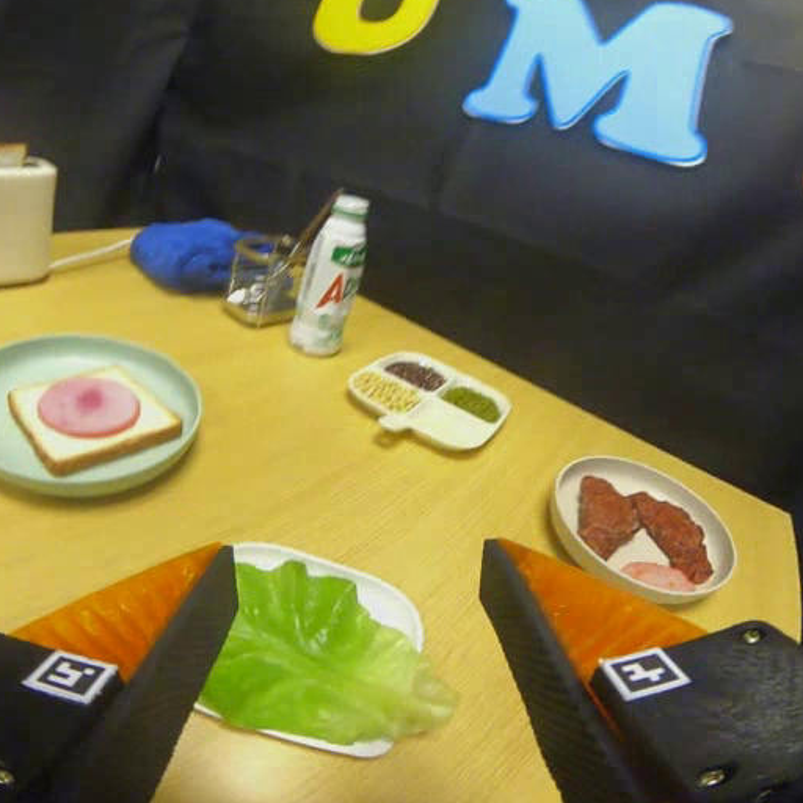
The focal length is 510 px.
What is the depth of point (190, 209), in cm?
107.2
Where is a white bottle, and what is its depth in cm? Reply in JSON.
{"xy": [333, 275], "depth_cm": 53.5}
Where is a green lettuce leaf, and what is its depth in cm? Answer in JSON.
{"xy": [311, 659], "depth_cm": 19.1}
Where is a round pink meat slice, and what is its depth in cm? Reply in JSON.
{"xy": [88, 403], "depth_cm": 33.4}
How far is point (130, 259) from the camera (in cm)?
69.2
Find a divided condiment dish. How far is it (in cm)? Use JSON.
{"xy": [428, 399], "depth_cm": 50.3}
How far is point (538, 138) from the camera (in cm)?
61.5
